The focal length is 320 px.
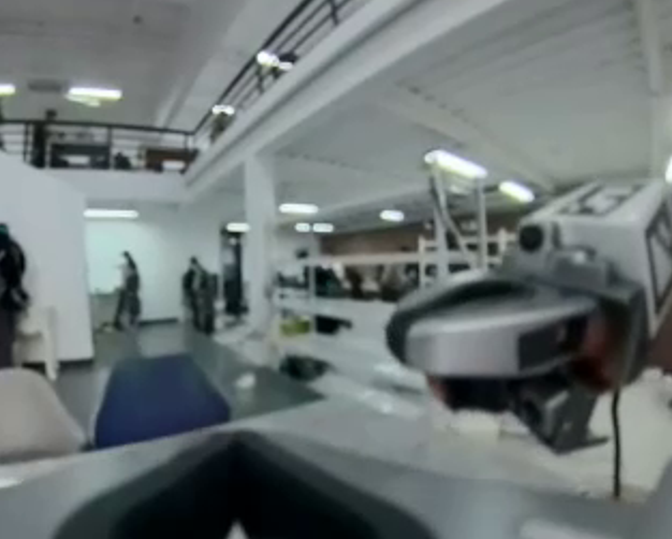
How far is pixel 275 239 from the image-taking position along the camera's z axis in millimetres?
3474

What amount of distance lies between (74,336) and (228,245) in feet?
11.203

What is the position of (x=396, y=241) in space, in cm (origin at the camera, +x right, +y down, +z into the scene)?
(120.5, -55.3, 671.3)

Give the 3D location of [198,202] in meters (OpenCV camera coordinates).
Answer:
(-2.420, -1.238, 5.404)

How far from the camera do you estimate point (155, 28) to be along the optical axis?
4000 mm

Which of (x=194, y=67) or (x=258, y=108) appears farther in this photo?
(x=194, y=67)

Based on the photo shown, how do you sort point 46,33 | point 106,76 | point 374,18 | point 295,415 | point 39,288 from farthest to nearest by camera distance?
point 106,76 → point 46,33 → point 39,288 → point 374,18 → point 295,415

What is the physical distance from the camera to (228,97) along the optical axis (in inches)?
165.84

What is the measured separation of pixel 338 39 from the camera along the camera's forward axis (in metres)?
2.116

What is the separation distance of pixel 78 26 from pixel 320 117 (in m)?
4.563

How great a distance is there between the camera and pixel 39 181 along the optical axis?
2.462 m

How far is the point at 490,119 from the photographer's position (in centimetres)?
352.6

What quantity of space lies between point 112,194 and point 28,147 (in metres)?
1.563

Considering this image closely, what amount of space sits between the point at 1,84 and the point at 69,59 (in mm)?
1566

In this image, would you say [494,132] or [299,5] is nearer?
[299,5]

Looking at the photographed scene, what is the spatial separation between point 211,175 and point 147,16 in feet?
9.548

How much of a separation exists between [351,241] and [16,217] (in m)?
5.259

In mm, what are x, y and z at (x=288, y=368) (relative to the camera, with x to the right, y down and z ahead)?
(-456, 1025, 3265)

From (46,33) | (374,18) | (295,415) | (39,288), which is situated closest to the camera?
(295,415)

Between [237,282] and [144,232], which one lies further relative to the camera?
[237,282]

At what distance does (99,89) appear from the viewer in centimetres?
456.7

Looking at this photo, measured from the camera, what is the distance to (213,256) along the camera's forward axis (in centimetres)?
578.2

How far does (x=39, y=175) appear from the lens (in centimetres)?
246.3
